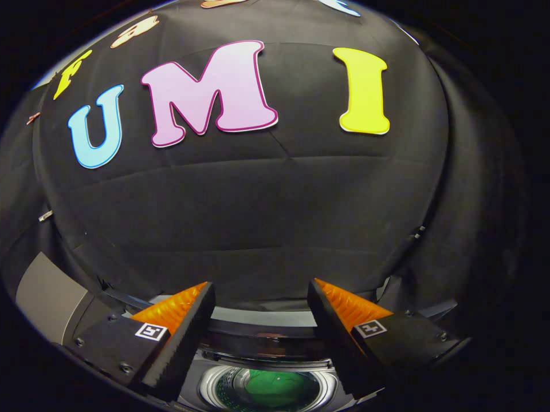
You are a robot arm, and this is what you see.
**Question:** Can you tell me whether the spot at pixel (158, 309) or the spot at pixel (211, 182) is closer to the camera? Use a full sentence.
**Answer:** For the spot at pixel (158, 309) versus the spot at pixel (211, 182), closer to the camera is the spot at pixel (158, 309).

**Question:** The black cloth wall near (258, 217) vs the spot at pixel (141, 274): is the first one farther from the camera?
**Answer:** No

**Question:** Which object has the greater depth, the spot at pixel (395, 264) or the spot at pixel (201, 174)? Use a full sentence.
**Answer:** Of the spot at pixel (395, 264) and the spot at pixel (201, 174), the more distant from the viewpoint is the spot at pixel (395, 264).

